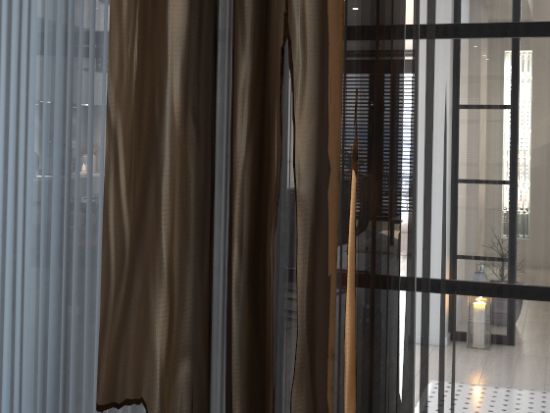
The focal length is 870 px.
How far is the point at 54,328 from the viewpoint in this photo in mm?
1746

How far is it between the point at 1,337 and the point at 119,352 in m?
0.40

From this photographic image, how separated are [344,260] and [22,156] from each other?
2.26ft

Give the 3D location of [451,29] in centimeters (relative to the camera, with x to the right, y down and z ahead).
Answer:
(35, -35, 172)

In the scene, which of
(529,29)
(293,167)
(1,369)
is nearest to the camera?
(293,167)

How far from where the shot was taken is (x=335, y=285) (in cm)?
151

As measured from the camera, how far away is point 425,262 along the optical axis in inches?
59.9

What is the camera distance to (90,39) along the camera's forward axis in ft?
5.48

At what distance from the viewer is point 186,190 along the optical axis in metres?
1.55

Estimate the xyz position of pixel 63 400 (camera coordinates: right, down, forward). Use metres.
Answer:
(-0.41, 0.38, 1.74)

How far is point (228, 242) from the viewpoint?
154cm

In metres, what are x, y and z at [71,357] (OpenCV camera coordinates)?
(-0.40, 0.29, 1.73)

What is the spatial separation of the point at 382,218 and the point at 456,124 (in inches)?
12.6

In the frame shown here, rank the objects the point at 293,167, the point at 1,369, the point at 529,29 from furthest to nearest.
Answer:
the point at 1,369
the point at 529,29
the point at 293,167

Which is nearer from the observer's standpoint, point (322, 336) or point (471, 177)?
point (322, 336)

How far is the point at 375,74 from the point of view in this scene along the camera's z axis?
5.02ft

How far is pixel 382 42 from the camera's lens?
59.0 inches

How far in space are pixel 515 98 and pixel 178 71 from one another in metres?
0.67

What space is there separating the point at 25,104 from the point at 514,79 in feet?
3.20

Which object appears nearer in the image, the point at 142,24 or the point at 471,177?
the point at 142,24

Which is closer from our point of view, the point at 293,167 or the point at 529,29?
the point at 293,167

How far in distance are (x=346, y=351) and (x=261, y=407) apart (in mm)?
183

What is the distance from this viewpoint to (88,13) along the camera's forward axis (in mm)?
1690
